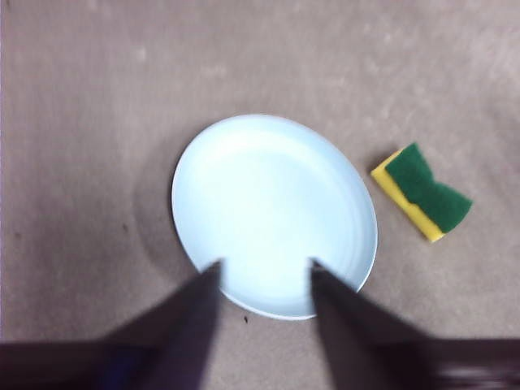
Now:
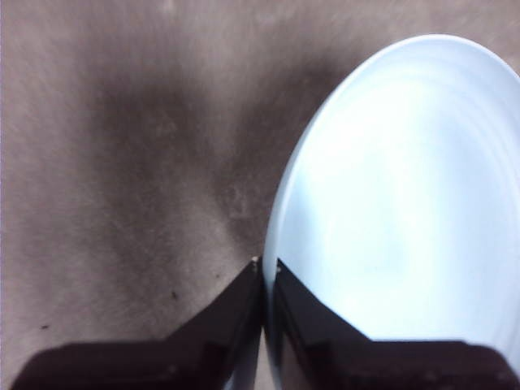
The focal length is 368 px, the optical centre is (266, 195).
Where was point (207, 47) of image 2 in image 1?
[166, 78]
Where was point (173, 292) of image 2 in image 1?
[125, 227]
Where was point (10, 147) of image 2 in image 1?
[12, 114]
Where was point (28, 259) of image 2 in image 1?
[13, 188]
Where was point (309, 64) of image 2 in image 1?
[236, 99]
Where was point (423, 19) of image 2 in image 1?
[312, 86]
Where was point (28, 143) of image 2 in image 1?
[26, 113]
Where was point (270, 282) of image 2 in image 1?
on the gripper
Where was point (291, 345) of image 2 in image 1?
on the gripper
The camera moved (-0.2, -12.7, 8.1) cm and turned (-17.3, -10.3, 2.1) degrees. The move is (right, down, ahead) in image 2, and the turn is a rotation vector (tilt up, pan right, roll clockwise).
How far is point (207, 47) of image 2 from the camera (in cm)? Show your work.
In image 1: (166, 78)
Lens distortion: small
With the camera's turn undone = (166, 78) rotated by (17.3, 10.3, -2.1) degrees = (218, -52)
Disparity in y = -52 - 47 = -99 px
Pixels from centre = -52 - 195 = -247 px
Depth = (focal length × move down - pixels from centre × move ahead) / disparity = (368 × (-12.7) - (-247) × 8.1) / (-99) = (-4673.6 - (-2000.7)) / (-99) = -2672.9 / (-99) = 27.0 cm
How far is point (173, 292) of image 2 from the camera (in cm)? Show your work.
In image 1: (125, 227)
Lens distortion: small
With the camera's turn undone = (125, 227) rotated by (17.3, 10.3, -2.1) degrees = (195, 119)
Disparity in y = 119 - 292 = -173 px
Pixels from centre = 119 - 195 = -76 px
Depth = (focal length × move down - pixels from centre × move ahead) / disparity = (368 × (-12.7) - (-76) × 8.1) / (-173) = (-4673.6 - (-615.6)) / (-173) = -4058 / (-173) = 23.5 cm
